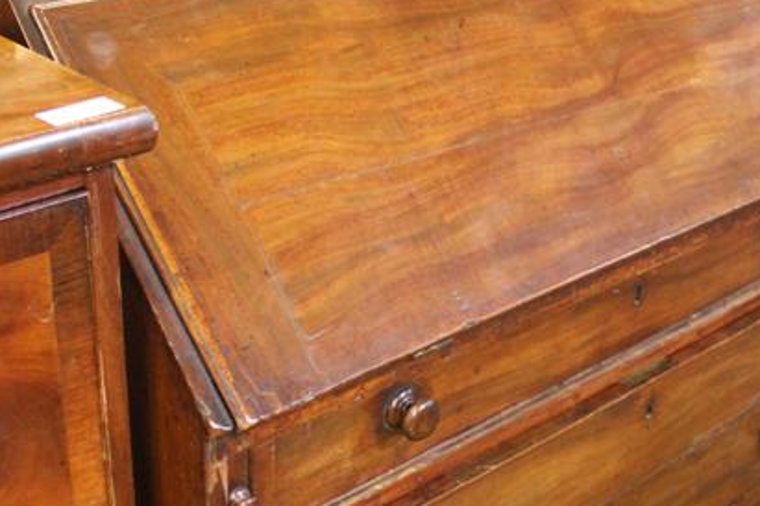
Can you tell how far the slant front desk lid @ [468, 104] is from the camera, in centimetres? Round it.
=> 245 centimetres
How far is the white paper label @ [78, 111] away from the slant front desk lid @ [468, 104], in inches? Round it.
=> 23 inches
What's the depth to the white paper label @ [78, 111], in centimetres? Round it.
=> 200 centimetres
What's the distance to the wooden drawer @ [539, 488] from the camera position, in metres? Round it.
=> 2.61 metres
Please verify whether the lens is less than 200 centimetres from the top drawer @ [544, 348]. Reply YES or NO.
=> NO
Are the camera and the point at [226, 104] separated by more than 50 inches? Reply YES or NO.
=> YES
